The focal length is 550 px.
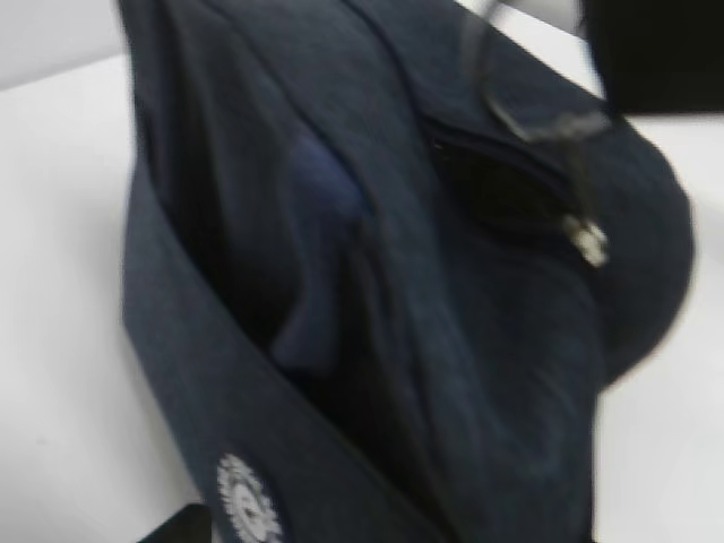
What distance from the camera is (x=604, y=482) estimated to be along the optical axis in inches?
11.67

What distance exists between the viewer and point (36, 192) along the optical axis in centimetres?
35.2

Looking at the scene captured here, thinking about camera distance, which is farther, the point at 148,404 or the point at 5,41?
the point at 5,41

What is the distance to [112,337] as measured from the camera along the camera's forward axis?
0.301 m

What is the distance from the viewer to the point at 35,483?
0.258 m

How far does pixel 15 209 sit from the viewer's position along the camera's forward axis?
34.2 centimetres

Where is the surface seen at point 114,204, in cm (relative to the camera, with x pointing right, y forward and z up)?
(-15.9, 35.5, 3.4)

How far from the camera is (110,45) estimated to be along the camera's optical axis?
0.453 metres

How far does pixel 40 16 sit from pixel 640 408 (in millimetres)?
478

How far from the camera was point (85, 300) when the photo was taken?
311mm

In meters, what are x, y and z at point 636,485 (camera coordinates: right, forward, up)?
(0.145, 0.299, -0.122)

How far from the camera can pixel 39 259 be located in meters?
0.322

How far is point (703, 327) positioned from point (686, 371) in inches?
1.57

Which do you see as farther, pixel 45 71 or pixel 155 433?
pixel 45 71

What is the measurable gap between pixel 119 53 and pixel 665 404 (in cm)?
47.0

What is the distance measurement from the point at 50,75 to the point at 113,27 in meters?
0.063

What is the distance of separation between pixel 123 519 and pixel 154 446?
0.034m

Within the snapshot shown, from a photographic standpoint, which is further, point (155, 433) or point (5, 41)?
point (5, 41)

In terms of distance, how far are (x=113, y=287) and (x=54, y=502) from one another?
0.113 meters

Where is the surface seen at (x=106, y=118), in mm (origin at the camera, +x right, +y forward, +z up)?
(-186, 402, 100)

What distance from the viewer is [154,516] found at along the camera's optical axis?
25.7 cm
